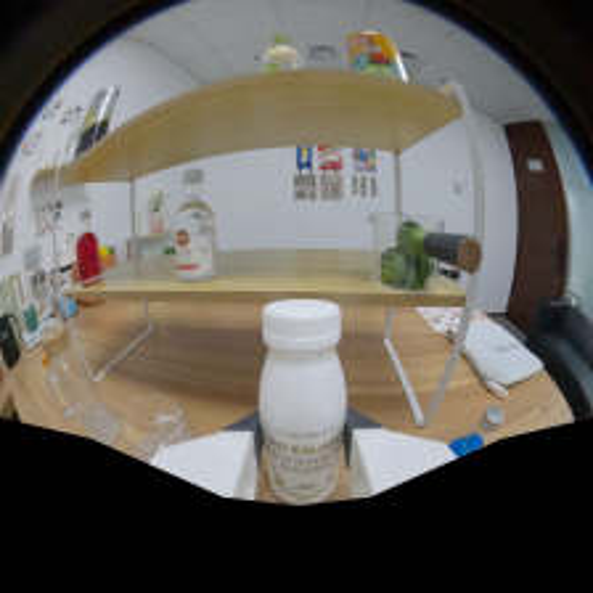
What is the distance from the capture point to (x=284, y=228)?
193.3 centimetres

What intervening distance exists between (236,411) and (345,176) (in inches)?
76.50

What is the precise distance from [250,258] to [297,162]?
1808 millimetres

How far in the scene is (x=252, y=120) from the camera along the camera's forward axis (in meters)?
0.18

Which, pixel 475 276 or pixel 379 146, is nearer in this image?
pixel 475 276

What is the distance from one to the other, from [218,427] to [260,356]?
15.2cm

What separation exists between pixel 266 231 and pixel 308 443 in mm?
1991

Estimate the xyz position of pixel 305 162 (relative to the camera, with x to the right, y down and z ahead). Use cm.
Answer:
(7.7, -114.3, 171.4)

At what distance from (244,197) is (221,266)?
1862 millimetres

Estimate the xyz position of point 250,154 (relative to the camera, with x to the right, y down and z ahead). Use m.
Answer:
(-0.407, -1.256, 1.716)

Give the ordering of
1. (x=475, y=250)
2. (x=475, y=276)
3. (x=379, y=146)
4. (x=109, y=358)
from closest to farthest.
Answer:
1. (x=475, y=250)
2. (x=475, y=276)
3. (x=379, y=146)
4. (x=109, y=358)

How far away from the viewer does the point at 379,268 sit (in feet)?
0.54

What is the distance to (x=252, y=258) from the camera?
0.28 meters

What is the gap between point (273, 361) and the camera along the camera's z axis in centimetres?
9.7

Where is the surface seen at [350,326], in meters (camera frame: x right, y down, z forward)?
(0.106, 0.057, 0.445)

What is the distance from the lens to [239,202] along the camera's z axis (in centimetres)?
187.5

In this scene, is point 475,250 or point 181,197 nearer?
point 475,250

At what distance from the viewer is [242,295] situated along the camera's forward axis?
164mm

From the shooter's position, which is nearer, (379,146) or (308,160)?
(379,146)

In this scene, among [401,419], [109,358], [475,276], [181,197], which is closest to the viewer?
[475,276]

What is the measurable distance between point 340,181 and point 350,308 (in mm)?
1593

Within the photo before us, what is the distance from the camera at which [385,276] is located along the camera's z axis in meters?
0.16

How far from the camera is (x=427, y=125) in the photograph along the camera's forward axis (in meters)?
0.15
